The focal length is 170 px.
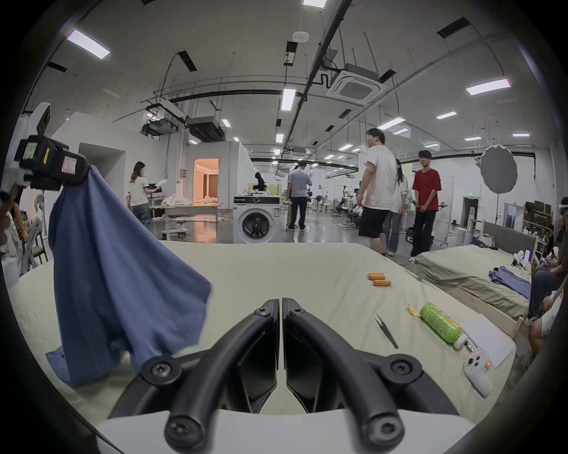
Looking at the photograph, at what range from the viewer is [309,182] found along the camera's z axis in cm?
377.9

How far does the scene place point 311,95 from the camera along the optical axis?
534.1cm

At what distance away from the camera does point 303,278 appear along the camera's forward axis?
1.991ft

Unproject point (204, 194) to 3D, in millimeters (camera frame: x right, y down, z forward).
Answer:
(-3463, -1437, 6742)

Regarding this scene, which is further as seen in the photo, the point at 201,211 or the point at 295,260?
the point at 201,211

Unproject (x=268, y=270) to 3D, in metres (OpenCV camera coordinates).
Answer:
(-0.062, 0.175, 0.663)

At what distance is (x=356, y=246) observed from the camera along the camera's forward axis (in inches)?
41.27

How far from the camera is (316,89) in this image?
195.91 inches

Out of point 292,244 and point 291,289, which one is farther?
point 292,244

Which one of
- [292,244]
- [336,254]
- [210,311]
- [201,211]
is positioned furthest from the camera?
[201,211]

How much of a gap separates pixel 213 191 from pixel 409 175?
732.5 centimetres

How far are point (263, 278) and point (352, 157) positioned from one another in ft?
30.890

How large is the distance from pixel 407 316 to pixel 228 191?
6974 millimetres

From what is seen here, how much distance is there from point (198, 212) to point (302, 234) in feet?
8.026

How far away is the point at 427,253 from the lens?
1.183m

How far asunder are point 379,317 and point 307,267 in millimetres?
381

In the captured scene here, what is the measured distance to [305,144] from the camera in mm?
9006

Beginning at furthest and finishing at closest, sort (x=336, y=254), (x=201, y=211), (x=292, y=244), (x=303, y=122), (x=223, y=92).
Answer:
1. (x=303, y=122)
2. (x=223, y=92)
3. (x=201, y=211)
4. (x=292, y=244)
5. (x=336, y=254)

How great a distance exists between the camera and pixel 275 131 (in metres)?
8.159

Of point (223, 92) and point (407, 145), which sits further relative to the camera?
point (407, 145)

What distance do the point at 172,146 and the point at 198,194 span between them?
241.3 cm

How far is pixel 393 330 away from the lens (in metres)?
0.316

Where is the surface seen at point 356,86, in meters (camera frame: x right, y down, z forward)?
(1.475, -2.863, 2.403)
